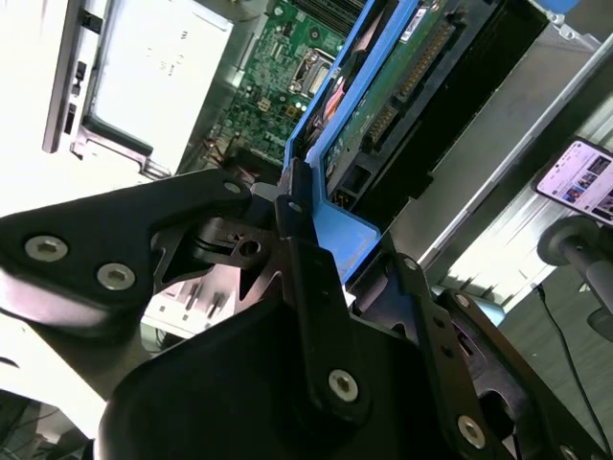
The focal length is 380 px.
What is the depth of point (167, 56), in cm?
27.6
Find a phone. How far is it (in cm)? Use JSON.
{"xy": [578, 179], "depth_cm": 47.3}
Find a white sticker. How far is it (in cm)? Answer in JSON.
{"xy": [409, 33], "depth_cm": 13.2}
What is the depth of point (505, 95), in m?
0.377
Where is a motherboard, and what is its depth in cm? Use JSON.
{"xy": [297, 48], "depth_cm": 40.0}
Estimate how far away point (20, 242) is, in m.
0.066
